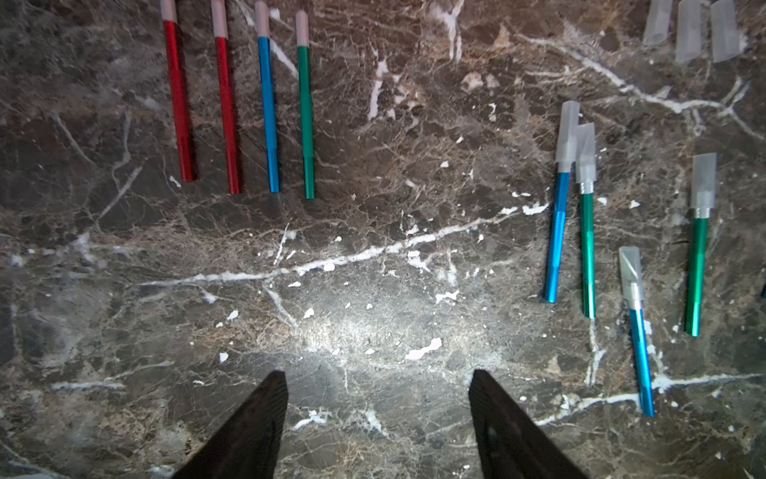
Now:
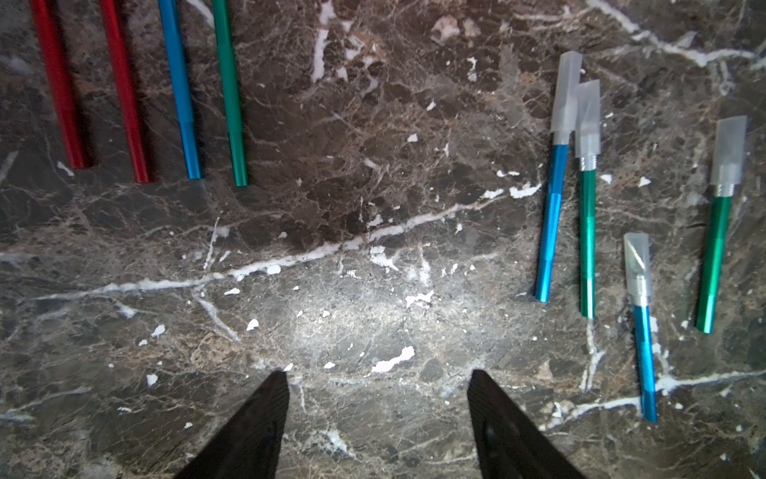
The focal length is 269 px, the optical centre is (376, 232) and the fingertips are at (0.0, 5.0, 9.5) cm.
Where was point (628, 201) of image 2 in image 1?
[622, 220]
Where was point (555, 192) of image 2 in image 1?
[560, 210]
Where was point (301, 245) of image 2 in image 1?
[352, 248]
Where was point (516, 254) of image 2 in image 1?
[528, 261]
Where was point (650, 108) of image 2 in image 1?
[637, 145]
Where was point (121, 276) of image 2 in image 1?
[208, 268]
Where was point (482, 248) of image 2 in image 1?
[499, 256]
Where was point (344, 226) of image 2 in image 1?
[388, 233]
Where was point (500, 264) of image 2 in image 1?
[515, 269]
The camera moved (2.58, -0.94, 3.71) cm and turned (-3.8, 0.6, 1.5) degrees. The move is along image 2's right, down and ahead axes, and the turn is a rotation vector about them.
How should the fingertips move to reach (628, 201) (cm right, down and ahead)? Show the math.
Match in image 1: (622, 220)
Lens distortion: small, but non-square pixels can throw off triangulation
Depth ≈ 18.2 cm
Right of the camera ≈ 17.2 cm
Down from the camera ≈ -2.0 cm
From the fingertips = (right, down, depth) − fingertips = (17.2, -2.0, 18.2) − (0.0, 5.0, 9.5) = (17.2, -7.0, 8.7) cm
Would closing now pinch that exact spot? no
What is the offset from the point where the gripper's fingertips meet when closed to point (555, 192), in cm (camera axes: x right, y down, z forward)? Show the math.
Match in image 1: (560, 210)
Lens distortion: small
With the camera's turn undone = (560, 210) rotated by (3.8, -0.6, -1.5) degrees = (557, 187)
Disparity in y = 187 − 192 = -5 px, too small to triangulate
Depth ≈ 16.7 cm
Right of the camera = (x − centre x) × depth / focal length = (555 − 376) × 16.7 / 269 = 11.1 cm
Down from the camera = (y − centre y) × depth / focal length = (192 − 232) × 16.7 / 269 = -2.5 cm
From the fingertips = (right, down, depth) − fingertips = (11.1, -2.5, 16.7) − (0.0, 5.0, 9.5) = (11.1, -7.5, 7.2) cm
Would closing now pinch that exact spot? no
